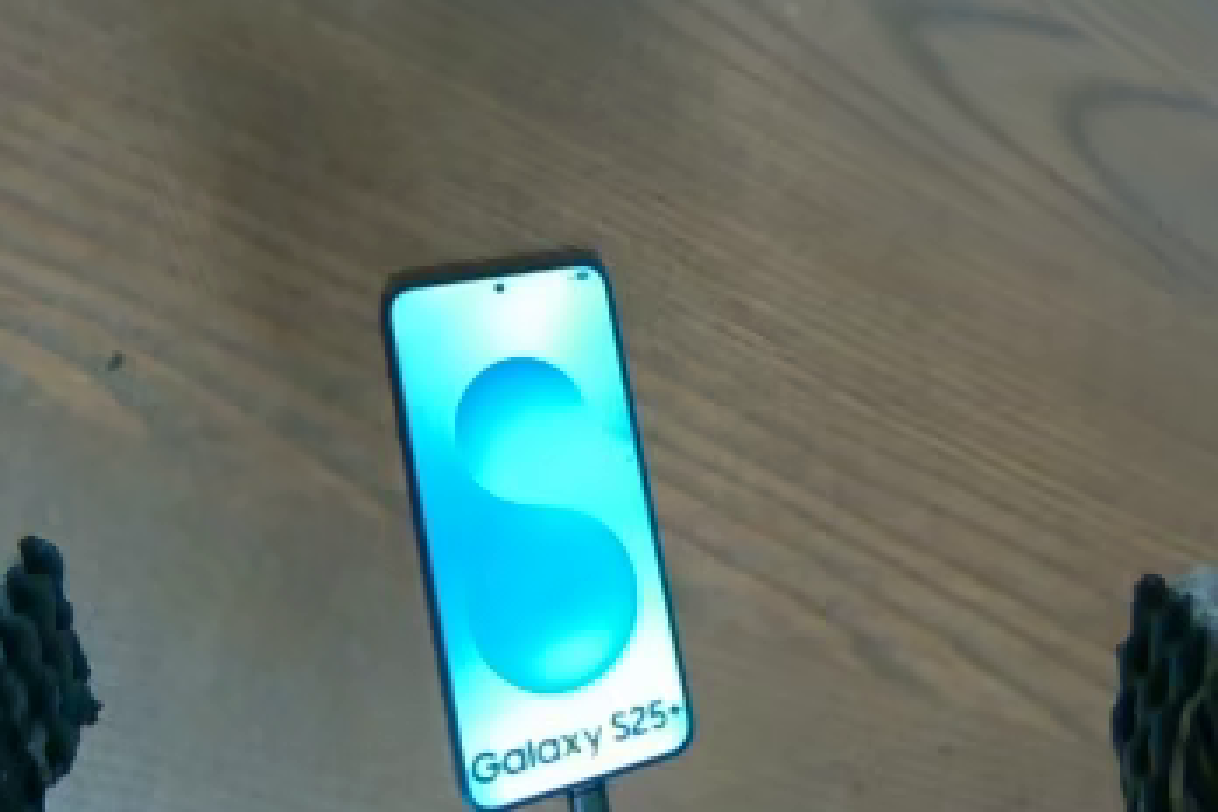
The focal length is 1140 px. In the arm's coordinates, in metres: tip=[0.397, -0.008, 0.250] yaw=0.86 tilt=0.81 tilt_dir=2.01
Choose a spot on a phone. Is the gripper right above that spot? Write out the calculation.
Phone: at (512, 390)
Going straight down, the gripper lands at: (247, 590)
Error right in the image ≈ 0.073 m
Error up in the image ≈ 0.061 m
Image right, in the arm's axes = (cos(yaw), sin(yaw)) = (cos(0.86), sin(0.86)) = (0.652, 0.758)
Image up, in the arm's axes = (-sin(yaw), cos(yaw)) = (-0.758, 0.652)
Move = error right · image right + error up · image up = 0.073 · (0.652, 0.758) + 0.061 · (-0.758, 0.652) = (0.001, 0.095) m
Target = tip + move = (0.397, -0.008) + (0.001, 0.095) = (0.398, 0.087) m
Distance to move = √(0.001² + 0.095²) = 0.095 m
Lined up (within 0.02 m)? 0.095 ≥ 0.02, so no
